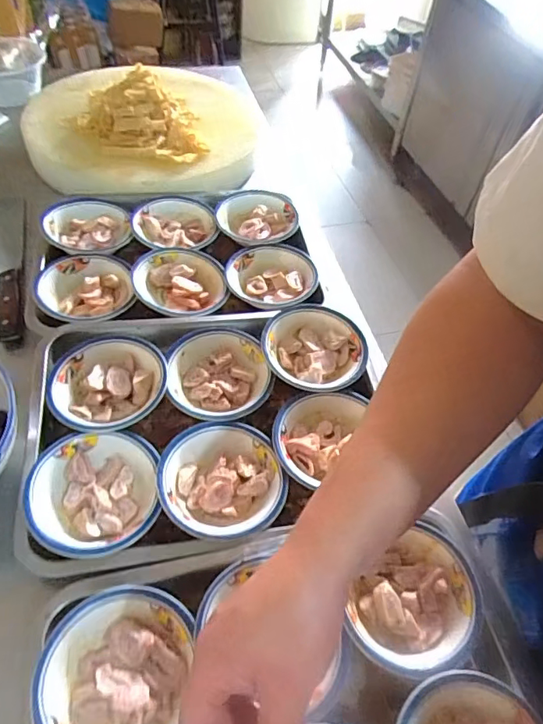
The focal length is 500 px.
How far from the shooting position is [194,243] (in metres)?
0.756

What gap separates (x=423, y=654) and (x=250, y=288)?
18.64 inches

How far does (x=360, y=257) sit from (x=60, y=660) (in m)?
1.826

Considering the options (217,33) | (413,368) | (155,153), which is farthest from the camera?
(217,33)

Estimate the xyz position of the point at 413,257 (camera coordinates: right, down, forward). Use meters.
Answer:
(0.583, -0.430, 2.052)

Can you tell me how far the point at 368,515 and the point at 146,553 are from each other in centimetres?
23.9

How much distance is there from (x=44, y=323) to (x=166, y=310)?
0.145 m

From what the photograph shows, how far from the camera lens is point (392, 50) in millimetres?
2352

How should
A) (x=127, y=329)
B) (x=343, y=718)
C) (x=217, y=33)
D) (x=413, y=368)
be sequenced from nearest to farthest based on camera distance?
(x=413, y=368) → (x=343, y=718) → (x=127, y=329) → (x=217, y=33)

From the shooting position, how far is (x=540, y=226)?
0.957 feet

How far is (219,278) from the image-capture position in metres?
0.695

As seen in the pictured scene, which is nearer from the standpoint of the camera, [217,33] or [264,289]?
[264,289]

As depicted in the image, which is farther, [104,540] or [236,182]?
[236,182]

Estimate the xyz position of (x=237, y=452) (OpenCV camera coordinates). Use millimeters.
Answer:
(-36, 98, 538)

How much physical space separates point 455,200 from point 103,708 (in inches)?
74.46

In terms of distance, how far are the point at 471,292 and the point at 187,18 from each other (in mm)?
2467

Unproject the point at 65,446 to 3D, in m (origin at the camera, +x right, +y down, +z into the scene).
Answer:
(-0.207, 0.085, 0.504)

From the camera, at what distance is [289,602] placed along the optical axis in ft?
0.923

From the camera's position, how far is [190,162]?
80.4 cm

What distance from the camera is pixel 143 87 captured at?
2.676ft

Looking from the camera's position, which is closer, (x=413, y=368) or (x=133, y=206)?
(x=413, y=368)

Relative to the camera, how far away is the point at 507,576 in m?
0.577
